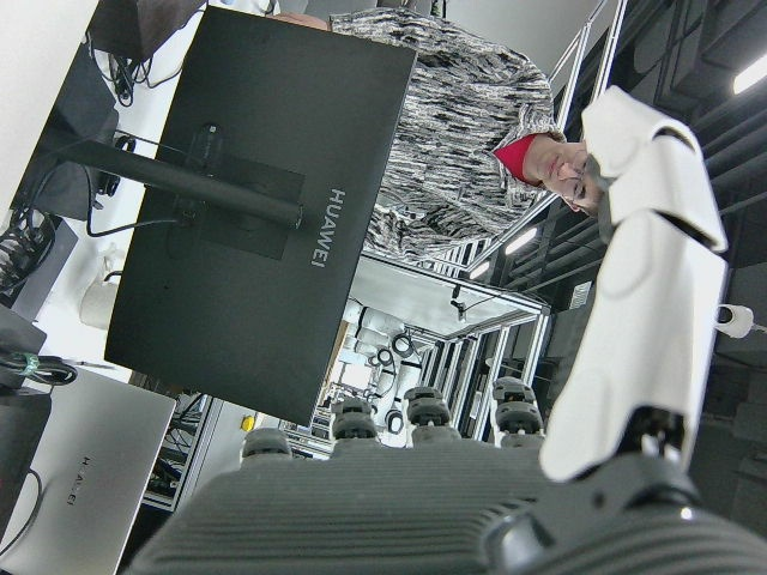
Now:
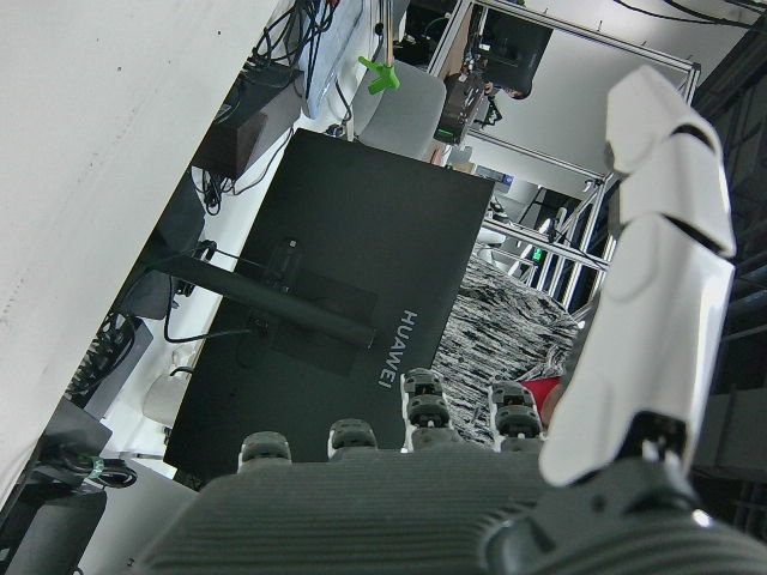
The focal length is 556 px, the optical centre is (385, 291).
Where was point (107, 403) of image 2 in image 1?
[37, 304]
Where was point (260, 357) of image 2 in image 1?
[191, 248]
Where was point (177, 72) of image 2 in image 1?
out of view
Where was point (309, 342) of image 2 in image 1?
[239, 228]
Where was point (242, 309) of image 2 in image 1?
[166, 198]
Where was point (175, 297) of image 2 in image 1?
[97, 197]
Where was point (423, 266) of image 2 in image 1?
[349, 143]
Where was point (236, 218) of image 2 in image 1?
[154, 113]
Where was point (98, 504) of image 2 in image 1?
[43, 406]
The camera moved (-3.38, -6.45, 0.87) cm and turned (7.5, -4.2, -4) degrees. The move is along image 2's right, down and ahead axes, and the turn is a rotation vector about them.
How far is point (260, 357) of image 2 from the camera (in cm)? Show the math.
Same point in image 1: (191, 248)
Lens distortion: small
Corrected for the turn = (191, 248) rotated by (-7.5, 4.2, 4) degrees = (237, 309)
Parallax in y = 309 − 357 = -48 px
Pixels from centre = 309 − 291 = 18 px
Depth = (focal length × move down − pixels from centre × move ahead) ÷ parallax = (556 × (-6.45) − 18 × 0.87) ÷ (-48) = (-3586.2 − 15.66) ÷ (-48) = -3601.86 ÷ (-48) = 75.0 cm
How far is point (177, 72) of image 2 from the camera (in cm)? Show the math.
Same point in image 1: out of view, so can't triangulate
Estimated depth ≈ 54.1 cm
